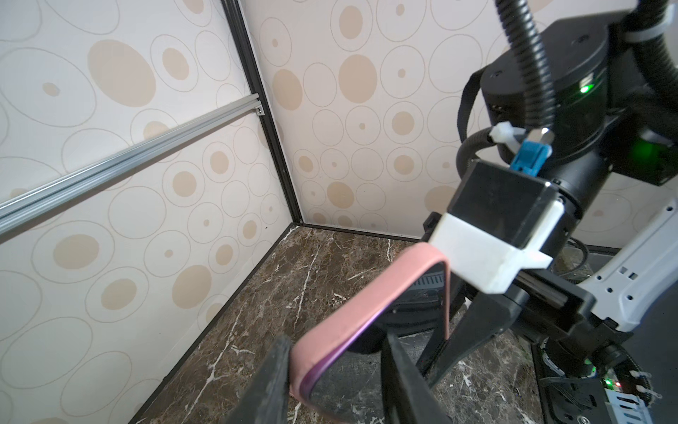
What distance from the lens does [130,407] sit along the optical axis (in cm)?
51.3

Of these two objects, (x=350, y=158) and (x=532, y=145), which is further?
(x=350, y=158)

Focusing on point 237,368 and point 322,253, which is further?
point 322,253

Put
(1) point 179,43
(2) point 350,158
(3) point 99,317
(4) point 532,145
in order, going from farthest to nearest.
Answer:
(2) point 350,158 → (1) point 179,43 → (3) point 99,317 → (4) point 532,145

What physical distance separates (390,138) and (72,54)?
0.649m

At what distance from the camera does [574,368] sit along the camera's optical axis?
381 millimetres

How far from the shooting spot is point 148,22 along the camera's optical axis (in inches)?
18.97

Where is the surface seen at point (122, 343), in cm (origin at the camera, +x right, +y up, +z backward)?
(-44.7, -25.8, -49.6)

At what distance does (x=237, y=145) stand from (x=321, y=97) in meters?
0.282

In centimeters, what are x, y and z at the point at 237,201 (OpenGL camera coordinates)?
(-30.0, 2.9, -72.7)

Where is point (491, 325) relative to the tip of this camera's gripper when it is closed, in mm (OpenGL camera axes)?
(94, -13, -48)

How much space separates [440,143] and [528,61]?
555 mm

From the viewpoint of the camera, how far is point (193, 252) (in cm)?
61.7

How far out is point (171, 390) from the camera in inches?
20.52

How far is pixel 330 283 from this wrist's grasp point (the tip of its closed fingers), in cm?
59.0

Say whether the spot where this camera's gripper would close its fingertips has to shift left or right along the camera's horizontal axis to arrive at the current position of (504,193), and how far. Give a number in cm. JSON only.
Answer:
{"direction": "right", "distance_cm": 6.6}

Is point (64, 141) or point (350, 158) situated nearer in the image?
point (64, 141)

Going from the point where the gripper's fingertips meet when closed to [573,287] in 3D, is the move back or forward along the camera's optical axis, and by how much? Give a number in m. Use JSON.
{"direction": "forward", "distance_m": 0.039}

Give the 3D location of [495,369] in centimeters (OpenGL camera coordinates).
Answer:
(29.7, -27.2, -43.9)

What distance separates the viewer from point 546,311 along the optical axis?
0.145m

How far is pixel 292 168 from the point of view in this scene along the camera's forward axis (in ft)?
2.847

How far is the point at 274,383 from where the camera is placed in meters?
0.067

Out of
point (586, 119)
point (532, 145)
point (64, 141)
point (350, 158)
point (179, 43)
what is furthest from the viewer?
point (350, 158)

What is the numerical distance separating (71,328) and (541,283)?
0.680 metres

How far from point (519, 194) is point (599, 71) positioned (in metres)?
0.108

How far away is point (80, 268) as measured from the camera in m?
0.428

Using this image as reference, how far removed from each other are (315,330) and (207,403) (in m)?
0.577
